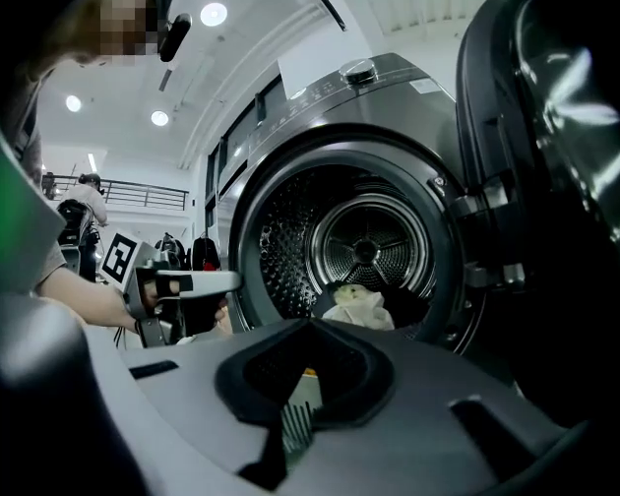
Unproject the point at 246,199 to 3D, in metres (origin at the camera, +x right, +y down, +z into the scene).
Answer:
(-0.145, -0.111, 0.313)

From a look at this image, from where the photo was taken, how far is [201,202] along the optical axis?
3.53m

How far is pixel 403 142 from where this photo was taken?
0.14 m

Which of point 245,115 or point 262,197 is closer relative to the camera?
point 262,197

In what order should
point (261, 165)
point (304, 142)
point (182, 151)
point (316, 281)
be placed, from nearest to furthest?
point (304, 142) → point (261, 165) → point (316, 281) → point (182, 151)

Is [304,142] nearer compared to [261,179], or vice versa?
[304,142]

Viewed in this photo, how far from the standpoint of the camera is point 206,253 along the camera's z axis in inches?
104.17

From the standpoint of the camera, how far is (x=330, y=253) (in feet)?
2.38

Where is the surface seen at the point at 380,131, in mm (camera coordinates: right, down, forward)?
(94, -155, 155)

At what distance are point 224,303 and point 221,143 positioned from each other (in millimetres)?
4922

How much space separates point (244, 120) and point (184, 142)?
2158 millimetres

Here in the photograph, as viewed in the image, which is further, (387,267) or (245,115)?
(245,115)

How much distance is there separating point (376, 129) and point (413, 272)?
0.54 m

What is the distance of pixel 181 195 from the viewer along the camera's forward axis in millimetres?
3723

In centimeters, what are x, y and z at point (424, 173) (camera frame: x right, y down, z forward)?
(13.6, -8.7, 13.9)

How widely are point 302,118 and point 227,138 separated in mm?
4844

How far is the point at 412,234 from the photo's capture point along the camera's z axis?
0.52 meters

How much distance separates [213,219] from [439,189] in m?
4.56

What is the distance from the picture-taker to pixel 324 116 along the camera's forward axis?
0.617ft

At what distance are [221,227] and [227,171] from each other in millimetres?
170

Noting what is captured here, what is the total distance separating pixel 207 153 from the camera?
362.5cm

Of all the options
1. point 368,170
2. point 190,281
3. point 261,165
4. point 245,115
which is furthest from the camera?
point 245,115

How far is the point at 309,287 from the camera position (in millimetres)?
703
